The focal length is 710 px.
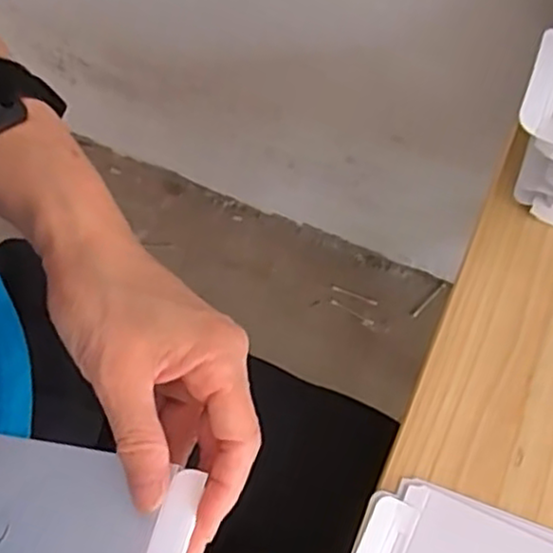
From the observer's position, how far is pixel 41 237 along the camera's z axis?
296 mm

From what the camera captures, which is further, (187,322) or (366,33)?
(366,33)

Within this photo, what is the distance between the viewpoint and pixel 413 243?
0.951 metres

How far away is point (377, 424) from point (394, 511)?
0.114m

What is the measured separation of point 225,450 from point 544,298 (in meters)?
0.319

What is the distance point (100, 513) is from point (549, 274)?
14.54 inches

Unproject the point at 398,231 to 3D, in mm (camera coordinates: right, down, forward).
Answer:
(162, -55, 942)

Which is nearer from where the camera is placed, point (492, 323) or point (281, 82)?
point (492, 323)

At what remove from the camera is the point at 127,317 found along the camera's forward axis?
27.9 centimetres

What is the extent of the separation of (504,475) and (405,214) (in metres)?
0.492

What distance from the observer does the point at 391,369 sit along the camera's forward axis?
96.1 cm

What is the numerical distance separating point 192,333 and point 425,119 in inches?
20.74

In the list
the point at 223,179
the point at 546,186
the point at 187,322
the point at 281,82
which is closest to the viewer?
the point at 187,322

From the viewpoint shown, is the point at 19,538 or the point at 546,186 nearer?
the point at 19,538

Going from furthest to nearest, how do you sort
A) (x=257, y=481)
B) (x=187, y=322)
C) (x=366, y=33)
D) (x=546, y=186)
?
(x=366, y=33), (x=257, y=481), (x=546, y=186), (x=187, y=322)

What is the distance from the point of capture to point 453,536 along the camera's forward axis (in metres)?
0.439

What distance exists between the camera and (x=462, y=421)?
47.8 cm

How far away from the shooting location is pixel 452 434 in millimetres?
473

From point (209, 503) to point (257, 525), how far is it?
0.271 metres

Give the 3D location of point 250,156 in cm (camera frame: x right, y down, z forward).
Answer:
(-3.1, -14.5, 91.6)

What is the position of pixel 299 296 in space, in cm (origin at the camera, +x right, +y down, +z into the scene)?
(3.3, 3.2, 101.1)

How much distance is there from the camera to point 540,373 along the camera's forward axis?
493 millimetres

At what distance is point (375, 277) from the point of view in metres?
1.014
